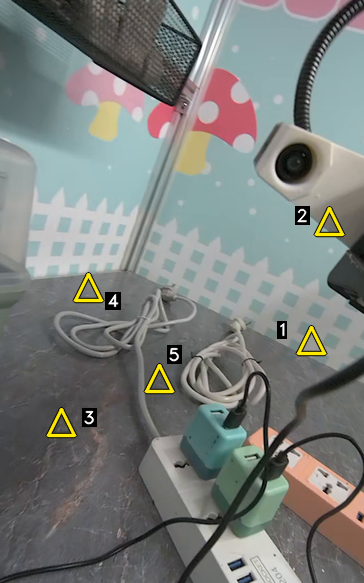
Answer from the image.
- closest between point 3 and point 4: point 3
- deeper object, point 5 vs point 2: point 5
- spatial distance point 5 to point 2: 11.8 inches
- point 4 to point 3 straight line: 15.2 inches
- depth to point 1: 30.7 inches
